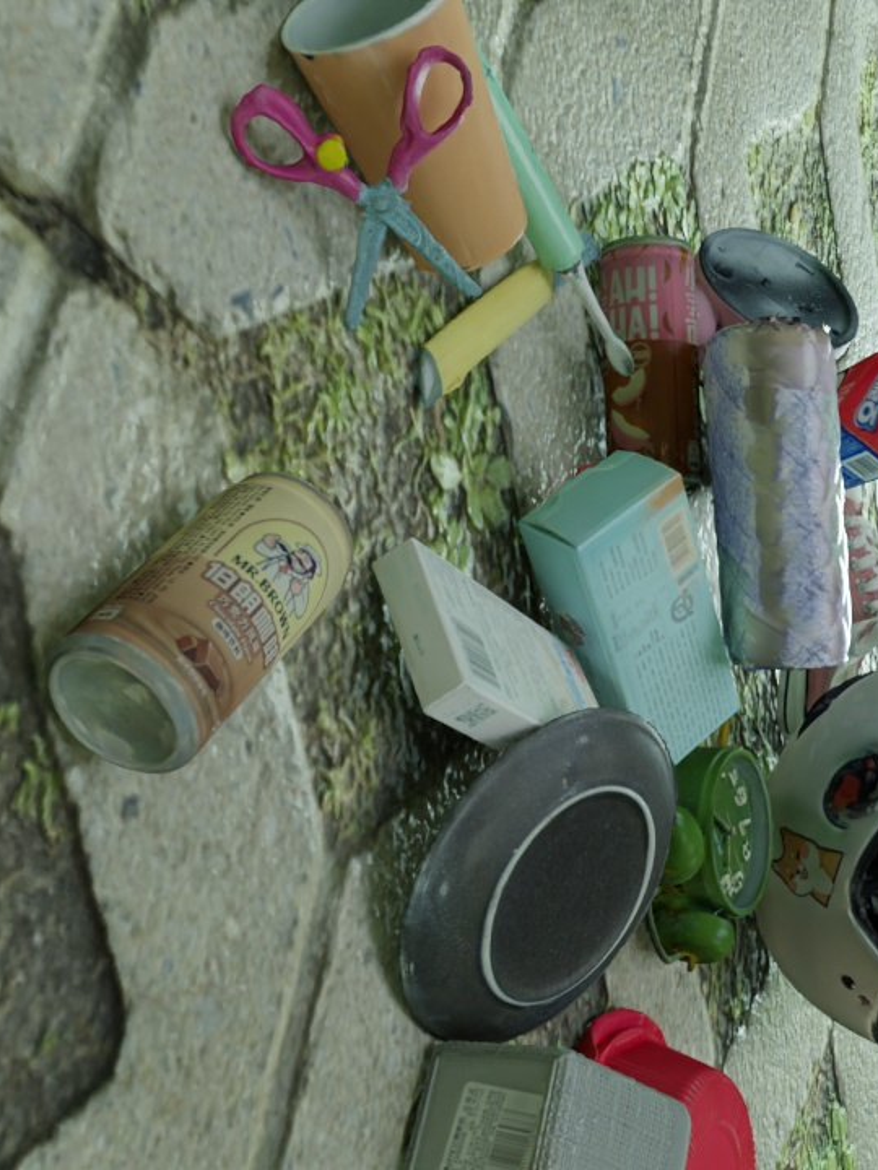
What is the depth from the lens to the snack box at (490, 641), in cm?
70.8
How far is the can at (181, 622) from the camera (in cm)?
53.1
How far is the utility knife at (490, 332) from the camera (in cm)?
79.0
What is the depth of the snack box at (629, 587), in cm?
80.6
